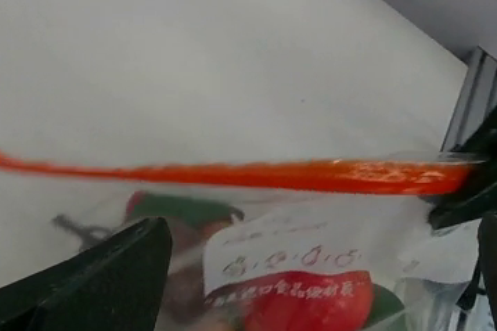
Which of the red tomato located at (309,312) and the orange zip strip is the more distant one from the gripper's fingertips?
red tomato
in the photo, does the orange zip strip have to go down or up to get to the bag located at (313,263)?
down
